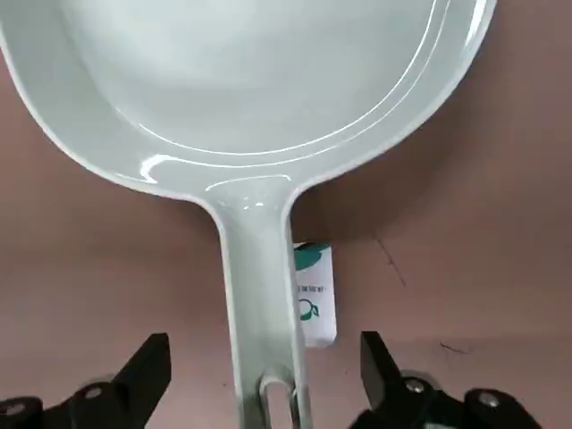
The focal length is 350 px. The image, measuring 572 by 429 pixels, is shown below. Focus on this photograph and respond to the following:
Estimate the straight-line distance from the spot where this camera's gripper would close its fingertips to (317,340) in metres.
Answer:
0.076

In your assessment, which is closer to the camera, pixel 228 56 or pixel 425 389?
pixel 425 389

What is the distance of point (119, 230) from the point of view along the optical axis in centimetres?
22.3

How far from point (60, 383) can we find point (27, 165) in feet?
0.531

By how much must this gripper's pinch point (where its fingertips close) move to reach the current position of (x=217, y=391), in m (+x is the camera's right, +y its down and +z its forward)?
(-0.041, 0.069, 0.087)

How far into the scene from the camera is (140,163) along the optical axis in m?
0.171

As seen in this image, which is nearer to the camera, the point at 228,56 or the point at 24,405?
the point at 24,405

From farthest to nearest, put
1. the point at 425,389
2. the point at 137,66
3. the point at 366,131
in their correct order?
the point at 137,66 → the point at 366,131 → the point at 425,389

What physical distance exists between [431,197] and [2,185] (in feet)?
0.886

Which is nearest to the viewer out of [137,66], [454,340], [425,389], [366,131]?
[425,389]

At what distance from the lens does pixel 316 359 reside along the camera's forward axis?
0.754 feet

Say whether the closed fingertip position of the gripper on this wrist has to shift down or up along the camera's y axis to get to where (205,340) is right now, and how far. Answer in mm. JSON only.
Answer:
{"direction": "down", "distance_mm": 30}

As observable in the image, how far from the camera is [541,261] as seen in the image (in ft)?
0.655

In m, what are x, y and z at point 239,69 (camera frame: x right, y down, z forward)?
(-0.026, -0.081, 0.190)

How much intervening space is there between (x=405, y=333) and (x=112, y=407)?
0.177 m

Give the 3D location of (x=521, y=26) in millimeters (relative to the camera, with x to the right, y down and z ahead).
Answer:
(119, -96, 174)

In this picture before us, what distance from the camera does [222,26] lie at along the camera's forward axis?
0.609ft

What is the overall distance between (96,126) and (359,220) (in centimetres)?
15.1

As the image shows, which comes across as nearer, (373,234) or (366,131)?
(366,131)

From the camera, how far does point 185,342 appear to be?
0.237 m

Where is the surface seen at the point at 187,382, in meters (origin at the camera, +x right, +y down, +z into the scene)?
(-0.071, 0.119, 0.244)

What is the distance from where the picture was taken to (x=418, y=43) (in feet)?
0.568

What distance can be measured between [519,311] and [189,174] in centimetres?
20.8

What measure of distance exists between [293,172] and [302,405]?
0.100 metres

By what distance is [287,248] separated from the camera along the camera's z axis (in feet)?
0.466

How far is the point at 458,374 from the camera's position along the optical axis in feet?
0.726

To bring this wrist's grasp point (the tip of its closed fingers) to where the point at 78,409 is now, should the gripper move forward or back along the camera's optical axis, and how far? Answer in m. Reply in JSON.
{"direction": "back", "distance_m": 0.064}
